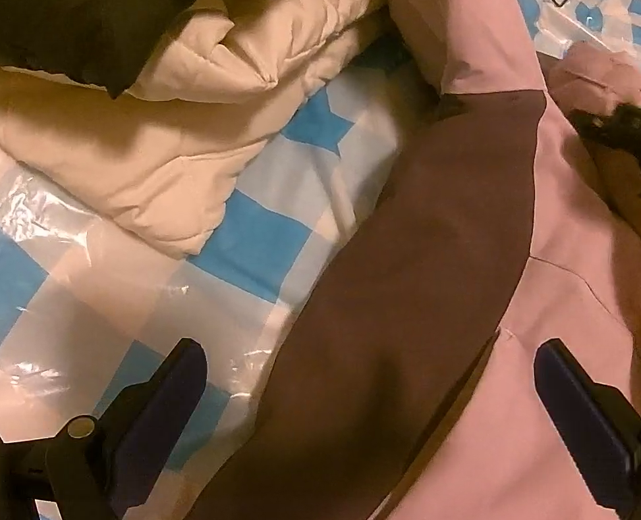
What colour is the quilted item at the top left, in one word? Cream
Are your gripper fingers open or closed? Open, spread apart
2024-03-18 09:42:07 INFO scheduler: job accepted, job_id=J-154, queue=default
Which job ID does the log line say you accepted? The accepted job ID is J-154.
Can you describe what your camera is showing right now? A cream quilted item and a pink and brown piece of fabric are lying on a shiny blue and white checked covering, with two dark gripper fingers in front.
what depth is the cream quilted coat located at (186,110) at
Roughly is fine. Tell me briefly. Approximately 0.16 m.
